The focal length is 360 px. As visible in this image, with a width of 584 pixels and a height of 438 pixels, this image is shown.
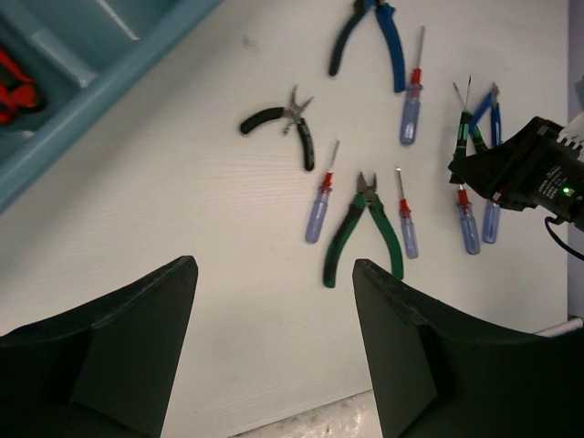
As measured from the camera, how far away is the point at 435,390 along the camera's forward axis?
0.230ft

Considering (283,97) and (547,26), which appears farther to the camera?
(547,26)

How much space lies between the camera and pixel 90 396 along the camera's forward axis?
7.1 cm

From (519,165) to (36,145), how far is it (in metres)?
0.440

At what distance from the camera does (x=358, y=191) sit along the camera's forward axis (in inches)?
17.66

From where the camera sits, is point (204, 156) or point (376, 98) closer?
point (204, 156)

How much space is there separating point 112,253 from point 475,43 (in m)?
0.578

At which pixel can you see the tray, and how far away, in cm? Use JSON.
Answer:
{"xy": [92, 87], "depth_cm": 24.8}

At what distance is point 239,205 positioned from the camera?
39.1 cm

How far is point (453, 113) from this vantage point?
520mm

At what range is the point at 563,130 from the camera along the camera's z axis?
35.3 cm

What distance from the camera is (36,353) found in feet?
0.183

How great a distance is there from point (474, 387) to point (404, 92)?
0.487 metres

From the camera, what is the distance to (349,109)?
0.445 m

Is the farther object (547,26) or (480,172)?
(547,26)

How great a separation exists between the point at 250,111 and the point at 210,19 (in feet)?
0.332

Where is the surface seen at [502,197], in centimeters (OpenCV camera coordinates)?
(23.5, -3.0, 38.8)

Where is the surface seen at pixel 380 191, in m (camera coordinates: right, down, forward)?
(0.120, -0.044, 0.470)
